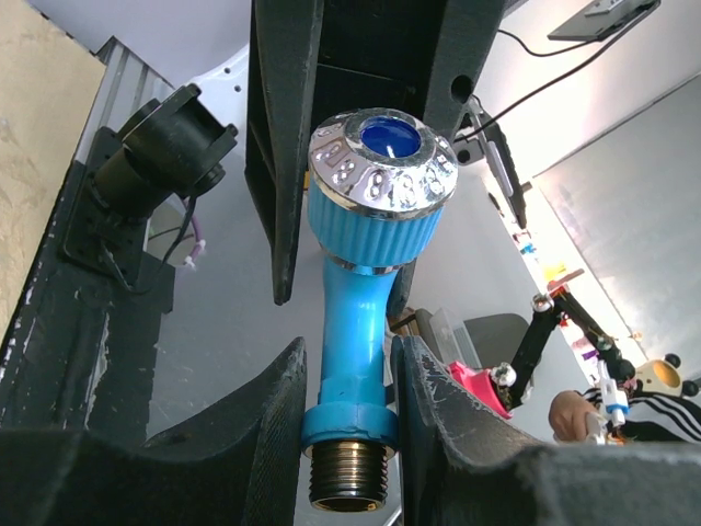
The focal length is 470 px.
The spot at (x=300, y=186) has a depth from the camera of 0.15 meters.
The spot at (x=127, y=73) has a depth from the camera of 0.66 meters.
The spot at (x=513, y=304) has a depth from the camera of 2.61 meters.
